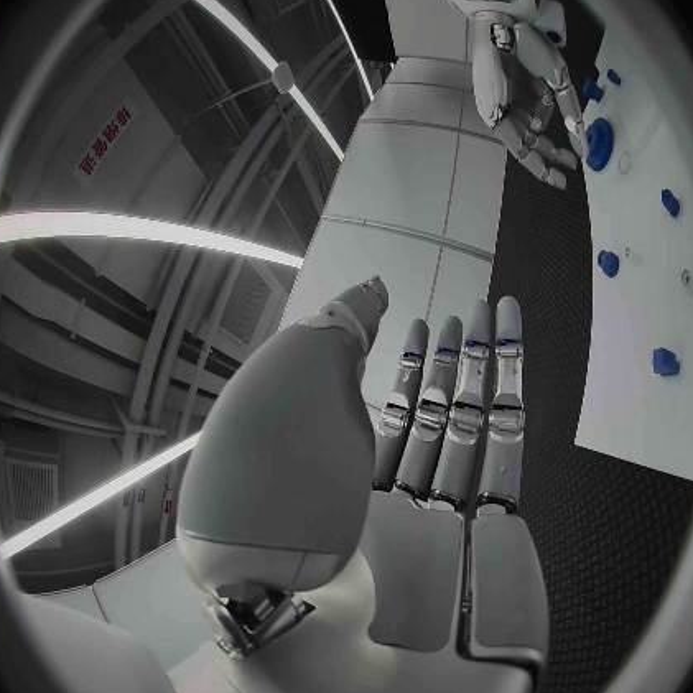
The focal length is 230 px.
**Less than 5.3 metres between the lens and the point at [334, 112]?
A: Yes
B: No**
A

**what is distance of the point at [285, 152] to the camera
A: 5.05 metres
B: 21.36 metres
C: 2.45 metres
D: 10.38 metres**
C

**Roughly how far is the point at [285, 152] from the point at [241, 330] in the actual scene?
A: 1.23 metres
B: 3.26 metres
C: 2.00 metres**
C

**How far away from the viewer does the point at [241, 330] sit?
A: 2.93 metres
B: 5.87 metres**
A

